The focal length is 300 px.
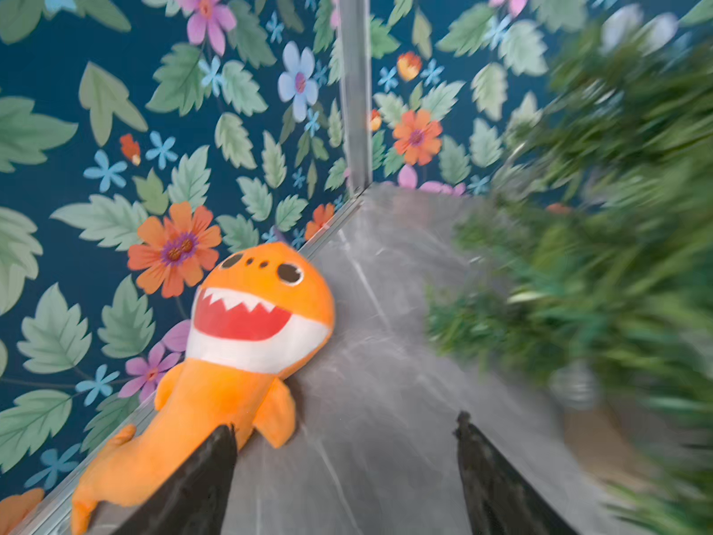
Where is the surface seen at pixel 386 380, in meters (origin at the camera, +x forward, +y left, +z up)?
(0.270, -0.026, -0.095)

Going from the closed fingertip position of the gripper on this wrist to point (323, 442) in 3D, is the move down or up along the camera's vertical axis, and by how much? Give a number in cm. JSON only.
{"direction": "down", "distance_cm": 7.8}

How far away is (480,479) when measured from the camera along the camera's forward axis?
0.078 metres

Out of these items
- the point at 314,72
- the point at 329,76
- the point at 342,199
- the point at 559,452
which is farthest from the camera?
the point at 342,199

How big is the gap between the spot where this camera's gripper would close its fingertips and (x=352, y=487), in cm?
14.9

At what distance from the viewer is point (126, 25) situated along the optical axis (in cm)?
24.1

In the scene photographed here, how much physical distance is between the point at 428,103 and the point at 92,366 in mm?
549

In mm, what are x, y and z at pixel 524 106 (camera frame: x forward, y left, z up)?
(446, -245, 221)

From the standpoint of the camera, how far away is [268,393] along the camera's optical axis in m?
0.227

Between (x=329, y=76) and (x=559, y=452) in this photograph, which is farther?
(x=329, y=76)

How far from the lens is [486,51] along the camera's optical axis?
43.2 cm

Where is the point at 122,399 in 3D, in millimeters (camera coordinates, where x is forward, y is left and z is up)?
(296, 238, -126)

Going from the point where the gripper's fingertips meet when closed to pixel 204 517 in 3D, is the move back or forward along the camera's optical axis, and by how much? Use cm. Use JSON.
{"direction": "back", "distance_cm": 1.9}

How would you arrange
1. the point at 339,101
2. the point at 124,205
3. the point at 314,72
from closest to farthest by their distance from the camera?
the point at 124,205 → the point at 314,72 → the point at 339,101

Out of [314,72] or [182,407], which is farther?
[314,72]

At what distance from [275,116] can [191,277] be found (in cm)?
22.9

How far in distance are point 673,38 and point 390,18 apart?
34.6 cm

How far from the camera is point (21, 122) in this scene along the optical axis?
20.0cm

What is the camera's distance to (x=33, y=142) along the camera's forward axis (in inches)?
8.14

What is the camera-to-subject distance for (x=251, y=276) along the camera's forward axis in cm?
23.7

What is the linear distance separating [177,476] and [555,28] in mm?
547

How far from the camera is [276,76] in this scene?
0.394 metres

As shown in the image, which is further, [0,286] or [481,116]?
[481,116]

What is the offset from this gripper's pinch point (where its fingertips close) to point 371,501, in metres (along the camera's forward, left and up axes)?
(0.108, -0.012, -0.099)

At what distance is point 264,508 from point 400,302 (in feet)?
0.697

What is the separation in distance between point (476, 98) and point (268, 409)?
0.491 m

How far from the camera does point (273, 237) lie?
448 millimetres
